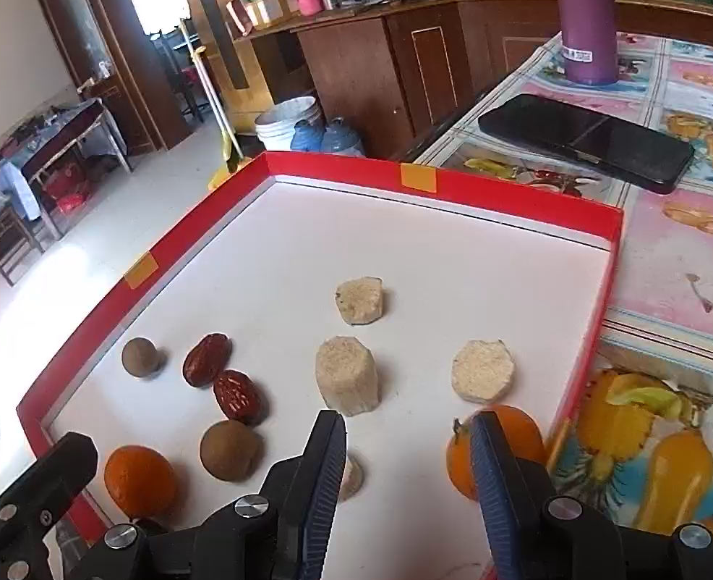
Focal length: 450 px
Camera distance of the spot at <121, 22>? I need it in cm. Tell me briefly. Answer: The distance between the lens and the spot at <121, 22> is 264.4 cm.
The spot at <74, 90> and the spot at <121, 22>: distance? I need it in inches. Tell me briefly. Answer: The straight-line distance between the spot at <74, 90> and the spot at <121, 22> is 64.0 in.
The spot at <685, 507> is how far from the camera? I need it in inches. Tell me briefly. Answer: From the viewpoint of this photo, the spot at <685, 507> is 4.6 in away.
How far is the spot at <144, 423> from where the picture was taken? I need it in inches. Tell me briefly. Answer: From the lens, the spot at <144, 423> is about 8.2 in away.
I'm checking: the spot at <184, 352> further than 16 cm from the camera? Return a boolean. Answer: true
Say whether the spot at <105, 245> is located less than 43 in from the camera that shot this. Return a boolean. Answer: false
